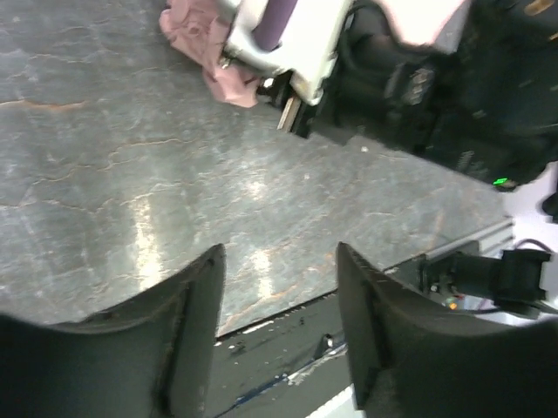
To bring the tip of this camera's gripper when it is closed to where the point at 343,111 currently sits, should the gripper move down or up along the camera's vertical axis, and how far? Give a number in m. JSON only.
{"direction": "up", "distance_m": 0.075}

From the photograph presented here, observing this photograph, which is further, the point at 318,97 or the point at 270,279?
the point at 270,279

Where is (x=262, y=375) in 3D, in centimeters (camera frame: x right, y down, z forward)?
(-2.0, 15.1, 31.0)

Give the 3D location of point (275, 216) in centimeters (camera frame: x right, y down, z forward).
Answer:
(-0.8, 0.6, 31.7)

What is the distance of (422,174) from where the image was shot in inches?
19.13

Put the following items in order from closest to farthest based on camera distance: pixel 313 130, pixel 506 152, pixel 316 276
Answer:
pixel 506 152
pixel 313 130
pixel 316 276

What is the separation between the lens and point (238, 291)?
0.294 meters

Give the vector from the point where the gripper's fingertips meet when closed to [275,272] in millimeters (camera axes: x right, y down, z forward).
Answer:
(-6, 38, 170)

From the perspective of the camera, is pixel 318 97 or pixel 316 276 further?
pixel 316 276

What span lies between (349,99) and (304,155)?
0.151 m

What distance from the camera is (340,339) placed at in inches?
14.95

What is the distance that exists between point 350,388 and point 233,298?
7.94 inches

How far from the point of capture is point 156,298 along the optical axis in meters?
0.089

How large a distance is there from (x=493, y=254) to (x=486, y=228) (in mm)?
67

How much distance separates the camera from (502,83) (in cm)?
12.3

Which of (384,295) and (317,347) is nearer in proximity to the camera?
(384,295)

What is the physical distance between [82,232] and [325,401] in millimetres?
296

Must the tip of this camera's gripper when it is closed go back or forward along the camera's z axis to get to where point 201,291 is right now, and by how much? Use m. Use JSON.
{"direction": "back", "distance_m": 0.040}

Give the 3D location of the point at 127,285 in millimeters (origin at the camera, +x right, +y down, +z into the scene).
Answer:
(-108, 52, 235)

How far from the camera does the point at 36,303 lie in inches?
7.96

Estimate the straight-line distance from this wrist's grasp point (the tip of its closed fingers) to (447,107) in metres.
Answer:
0.107

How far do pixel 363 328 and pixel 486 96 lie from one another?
0.101 metres

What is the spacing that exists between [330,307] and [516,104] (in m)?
0.285

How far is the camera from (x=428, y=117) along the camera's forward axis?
17.0cm

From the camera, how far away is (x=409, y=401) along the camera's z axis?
0.069 meters

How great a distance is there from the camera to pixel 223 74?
0.212 metres

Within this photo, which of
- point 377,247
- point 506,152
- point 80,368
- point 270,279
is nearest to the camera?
point 80,368
